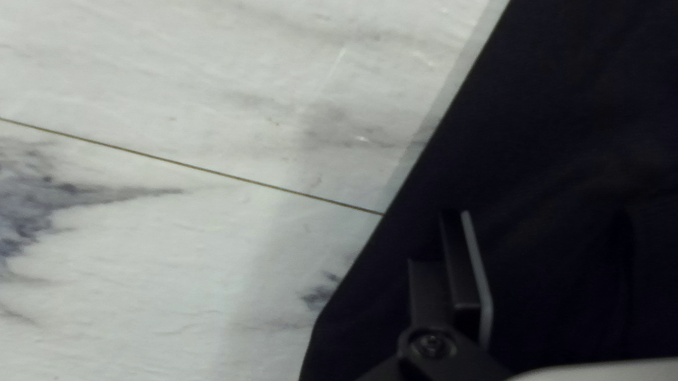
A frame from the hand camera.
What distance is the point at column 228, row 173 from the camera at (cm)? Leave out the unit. 15.1
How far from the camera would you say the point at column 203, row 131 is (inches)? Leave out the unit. 5.7
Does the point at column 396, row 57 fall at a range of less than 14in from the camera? Yes
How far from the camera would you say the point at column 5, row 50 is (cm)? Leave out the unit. 13.0
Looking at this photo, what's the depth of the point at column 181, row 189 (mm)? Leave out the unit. 151
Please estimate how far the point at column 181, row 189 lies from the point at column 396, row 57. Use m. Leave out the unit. 0.060
